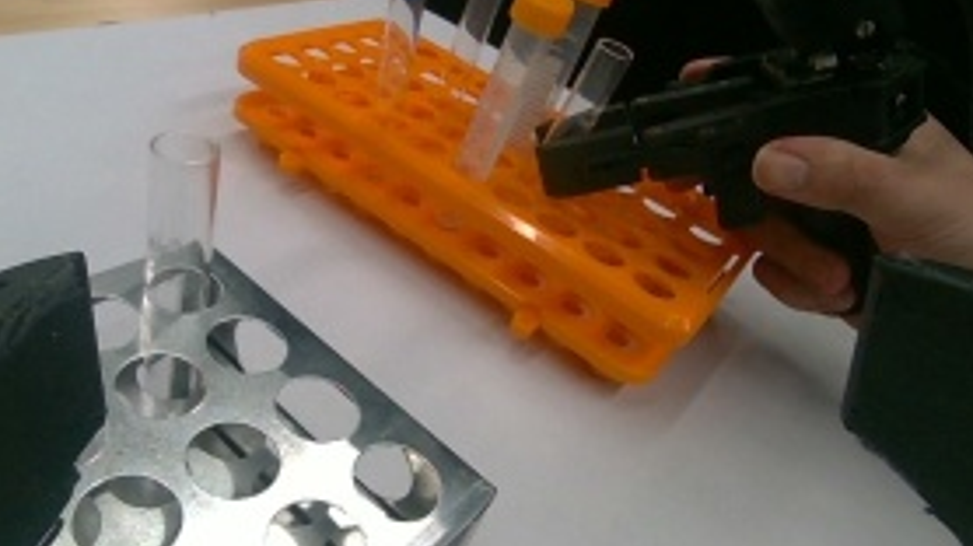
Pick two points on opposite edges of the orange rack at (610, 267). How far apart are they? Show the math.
Actual size ≈ 23.8 cm
Opposite edges: (240, 58), (705, 317)
Size in the image = sqrt((705 - 240)^2 + (317 - 58)^2) = 532 px
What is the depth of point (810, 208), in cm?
30.7
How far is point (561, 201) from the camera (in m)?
0.327
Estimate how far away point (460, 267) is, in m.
0.327
